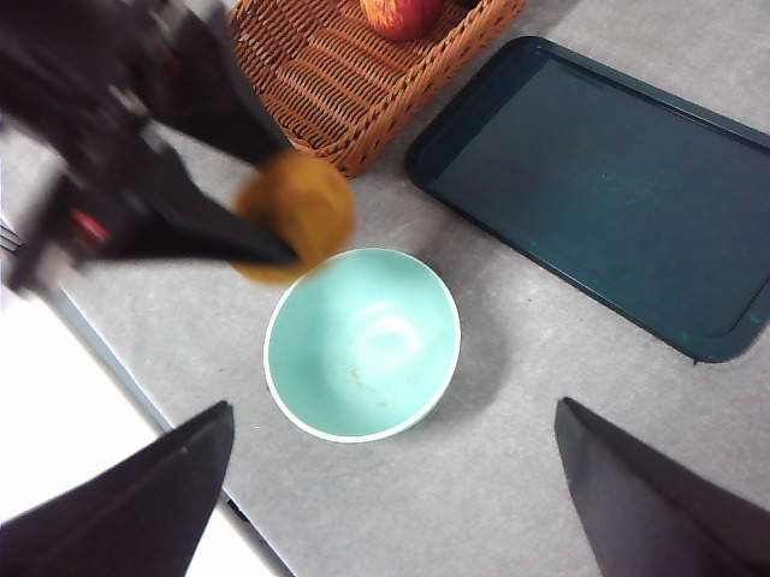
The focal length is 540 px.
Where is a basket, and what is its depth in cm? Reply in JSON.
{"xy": [344, 79], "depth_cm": 47.1}
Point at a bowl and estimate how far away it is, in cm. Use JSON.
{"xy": [362, 344], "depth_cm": 37.7}
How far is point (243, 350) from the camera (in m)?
0.397
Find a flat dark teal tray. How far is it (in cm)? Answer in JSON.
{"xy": [602, 179], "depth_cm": 38.5}
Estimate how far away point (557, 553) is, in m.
0.301
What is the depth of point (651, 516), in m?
0.084
